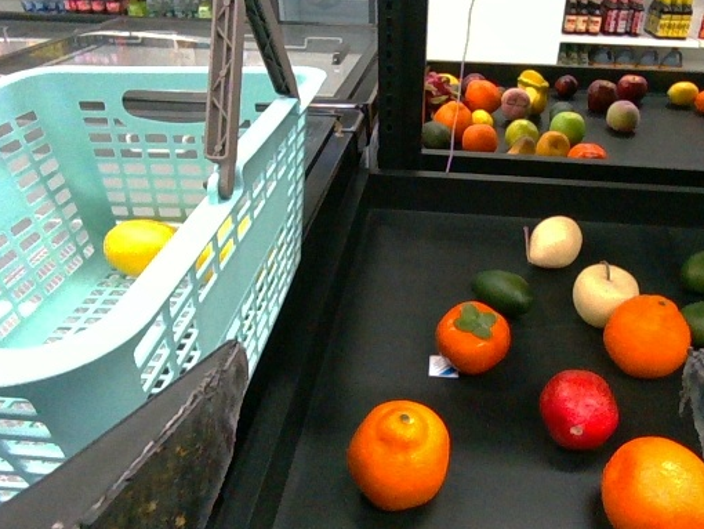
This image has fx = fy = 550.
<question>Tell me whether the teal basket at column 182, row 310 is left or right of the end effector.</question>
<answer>Left</answer>
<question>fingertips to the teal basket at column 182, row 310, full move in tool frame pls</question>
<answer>0.124 m left, 0.093 m down and 0.142 m forward</answer>
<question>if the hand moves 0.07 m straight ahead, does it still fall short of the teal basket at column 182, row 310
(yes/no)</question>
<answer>Yes</answer>
